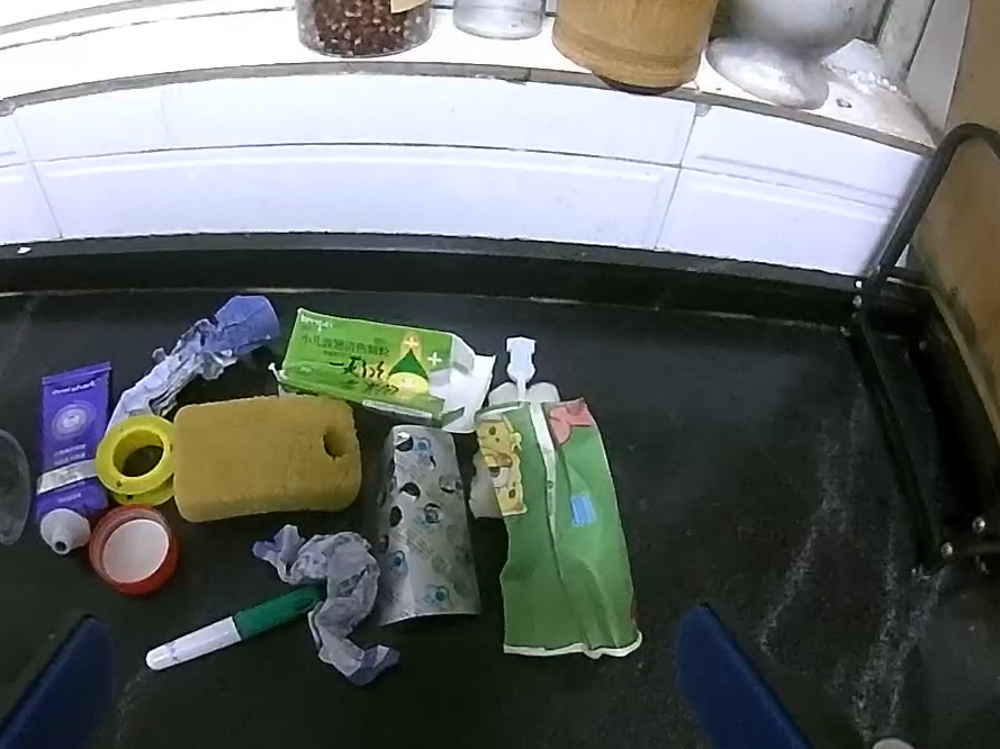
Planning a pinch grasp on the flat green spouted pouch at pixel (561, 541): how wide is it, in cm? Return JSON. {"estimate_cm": 5.6}
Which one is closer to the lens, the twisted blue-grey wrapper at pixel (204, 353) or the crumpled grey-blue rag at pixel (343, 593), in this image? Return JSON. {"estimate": "crumpled grey-blue rag"}
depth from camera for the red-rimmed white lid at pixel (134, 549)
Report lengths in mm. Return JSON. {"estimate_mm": 375}
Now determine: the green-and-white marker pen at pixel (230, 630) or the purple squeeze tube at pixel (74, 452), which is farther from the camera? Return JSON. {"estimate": "purple squeeze tube"}
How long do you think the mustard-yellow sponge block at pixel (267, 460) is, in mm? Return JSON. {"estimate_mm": 104}
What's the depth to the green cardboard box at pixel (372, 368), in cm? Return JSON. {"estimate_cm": 42.4}
